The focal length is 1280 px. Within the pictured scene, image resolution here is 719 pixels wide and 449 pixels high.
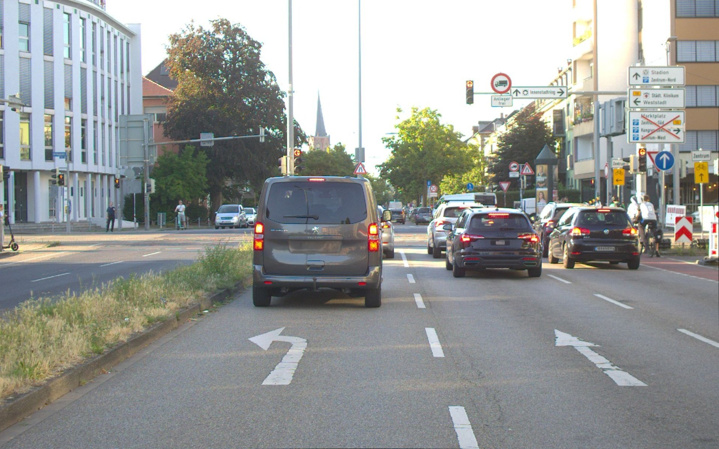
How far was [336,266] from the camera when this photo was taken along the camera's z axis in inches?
698

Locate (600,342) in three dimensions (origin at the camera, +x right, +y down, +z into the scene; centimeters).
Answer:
(267, 134, 1409)

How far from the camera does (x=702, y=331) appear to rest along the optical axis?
50.4 ft

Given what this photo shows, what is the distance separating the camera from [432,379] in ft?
36.3

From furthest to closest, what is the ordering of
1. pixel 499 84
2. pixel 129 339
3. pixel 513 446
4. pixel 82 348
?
pixel 499 84 > pixel 129 339 > pixel 82 348 > pixel 513 446

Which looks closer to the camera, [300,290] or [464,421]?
[464,421]

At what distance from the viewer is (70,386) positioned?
32.8ft

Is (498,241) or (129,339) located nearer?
(129,339)

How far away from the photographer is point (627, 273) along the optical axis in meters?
28.3

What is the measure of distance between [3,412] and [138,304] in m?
7.15

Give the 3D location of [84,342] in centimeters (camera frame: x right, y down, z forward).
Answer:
(-242, 108, 1139)

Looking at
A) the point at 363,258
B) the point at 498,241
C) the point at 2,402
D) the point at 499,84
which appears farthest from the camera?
the point at 499,84

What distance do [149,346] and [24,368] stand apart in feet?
10.6

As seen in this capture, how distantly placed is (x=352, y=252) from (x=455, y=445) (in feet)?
31.7

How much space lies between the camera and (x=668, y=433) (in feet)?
28.2

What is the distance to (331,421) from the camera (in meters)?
8.92

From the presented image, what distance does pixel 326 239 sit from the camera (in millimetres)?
17689

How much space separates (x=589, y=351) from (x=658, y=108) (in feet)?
105

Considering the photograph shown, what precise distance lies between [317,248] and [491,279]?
8604 mm

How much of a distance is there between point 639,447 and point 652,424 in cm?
78

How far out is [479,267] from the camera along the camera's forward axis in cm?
2598

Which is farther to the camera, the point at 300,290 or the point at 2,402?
the point at 300,290

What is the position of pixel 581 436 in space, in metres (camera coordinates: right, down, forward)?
(1.47, 1.42, 8.43)
